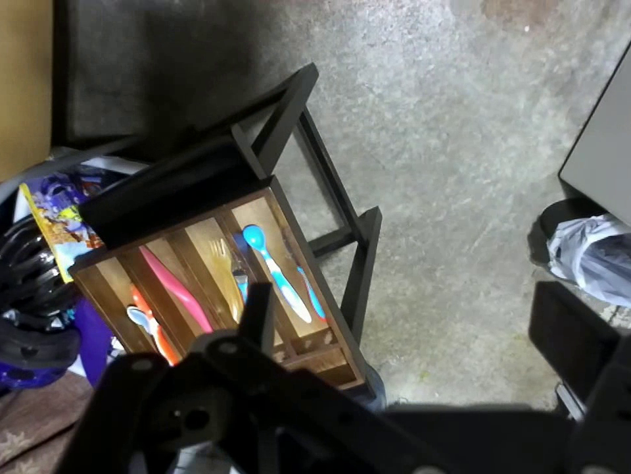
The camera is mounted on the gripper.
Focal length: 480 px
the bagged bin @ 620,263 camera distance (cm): 123.0
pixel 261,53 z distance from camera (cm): 117.9
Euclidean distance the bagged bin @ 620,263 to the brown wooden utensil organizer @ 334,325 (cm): 95.5
